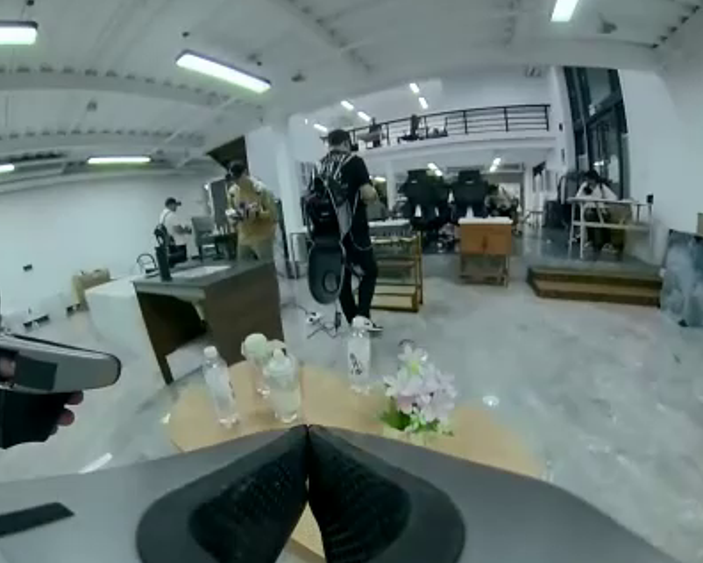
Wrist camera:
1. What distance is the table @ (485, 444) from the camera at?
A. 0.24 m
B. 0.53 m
B
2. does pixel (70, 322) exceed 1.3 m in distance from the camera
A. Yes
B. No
A
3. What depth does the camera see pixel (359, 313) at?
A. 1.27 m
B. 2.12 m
B
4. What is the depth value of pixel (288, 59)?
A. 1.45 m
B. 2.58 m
B
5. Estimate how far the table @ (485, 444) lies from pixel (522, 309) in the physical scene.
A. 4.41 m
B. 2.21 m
B
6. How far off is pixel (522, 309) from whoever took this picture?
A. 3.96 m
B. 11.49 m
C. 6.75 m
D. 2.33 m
D
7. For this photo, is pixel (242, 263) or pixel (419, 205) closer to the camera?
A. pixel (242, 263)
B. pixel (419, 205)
A
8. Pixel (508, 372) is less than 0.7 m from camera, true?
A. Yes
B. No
B
